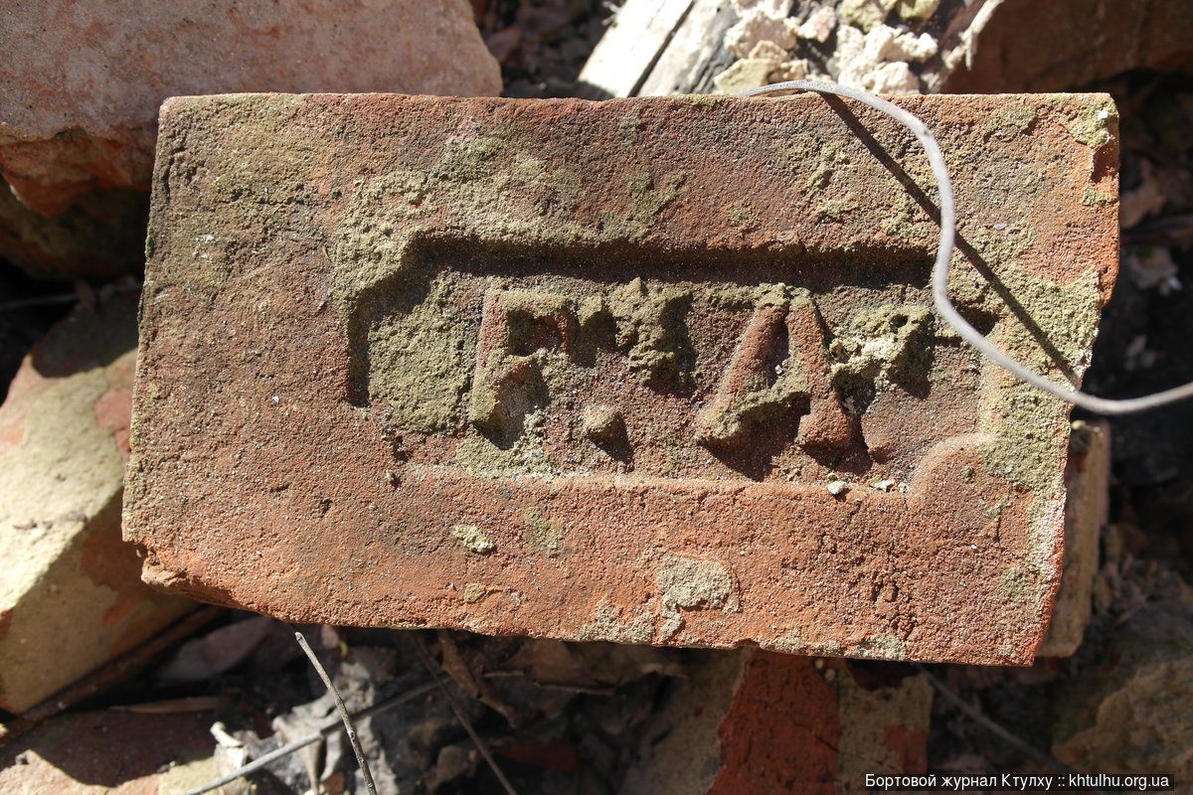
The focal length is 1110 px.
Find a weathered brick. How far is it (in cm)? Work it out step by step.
Pixel: (619, 366)
Opposite edges: (139, 359), (1085, 366)
Apparent size = sqrt((1085 - 139)^2 + (366 - 359)^2) = 946 px
True size ≈ 25.0 cm
Distance = focal length * true size / apparent size = 1110 * 25.0 / 946 = 29.3 cm
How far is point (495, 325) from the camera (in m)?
0.295
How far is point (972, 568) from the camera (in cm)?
28.4
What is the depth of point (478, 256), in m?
0.299
